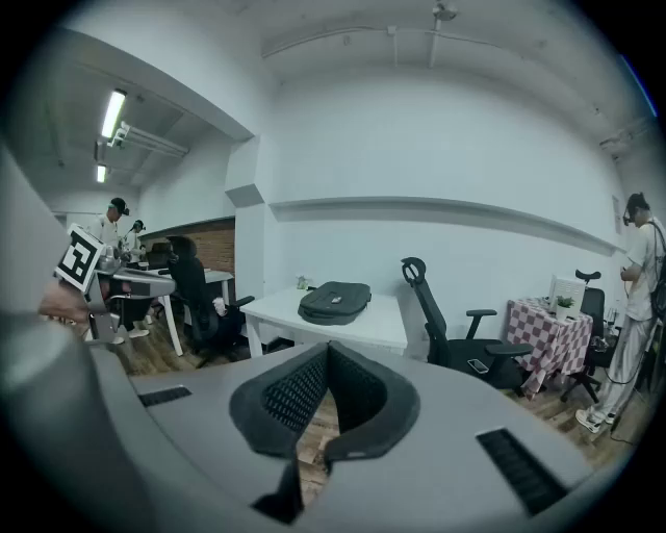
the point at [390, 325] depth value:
0.64 meters
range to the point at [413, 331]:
1.24 meters
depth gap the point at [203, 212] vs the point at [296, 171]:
0.40 meters
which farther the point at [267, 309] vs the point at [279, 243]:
The point at [279, 243]
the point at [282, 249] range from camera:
1.50 meters
